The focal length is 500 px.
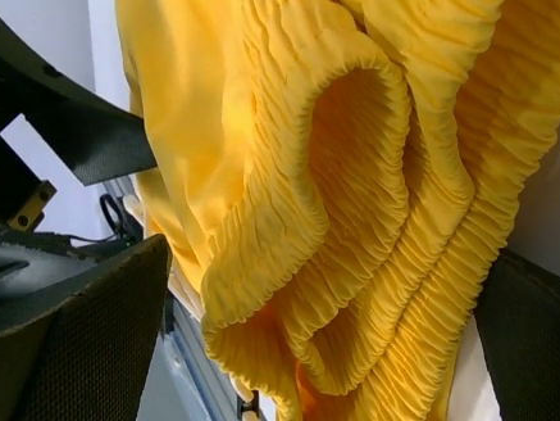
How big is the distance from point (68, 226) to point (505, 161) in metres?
0.827

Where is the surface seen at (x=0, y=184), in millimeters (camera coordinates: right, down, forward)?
(-142, -14, 264)

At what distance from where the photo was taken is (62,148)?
0.283 meters

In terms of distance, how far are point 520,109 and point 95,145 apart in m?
0.228

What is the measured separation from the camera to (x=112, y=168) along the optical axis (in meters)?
0.285

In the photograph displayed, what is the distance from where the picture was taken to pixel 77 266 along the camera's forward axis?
7.88 inches

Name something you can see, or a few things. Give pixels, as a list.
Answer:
- ruffled waistband (351,144)

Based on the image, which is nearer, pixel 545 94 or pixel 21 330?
pixel 21 330

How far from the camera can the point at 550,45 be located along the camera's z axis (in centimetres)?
10.4

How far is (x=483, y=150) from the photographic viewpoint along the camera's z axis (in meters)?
0.117

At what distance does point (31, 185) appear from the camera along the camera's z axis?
283 mm

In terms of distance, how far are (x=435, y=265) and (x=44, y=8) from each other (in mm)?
704

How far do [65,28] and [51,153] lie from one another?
18.8 cm

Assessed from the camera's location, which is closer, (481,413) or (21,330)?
(21,330)

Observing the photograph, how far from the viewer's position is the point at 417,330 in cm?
14.2

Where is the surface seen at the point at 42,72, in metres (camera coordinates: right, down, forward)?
(-0.121, -0.071, 0.261)

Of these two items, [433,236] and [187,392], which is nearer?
[433,236]

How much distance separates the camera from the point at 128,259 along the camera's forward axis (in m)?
0.116
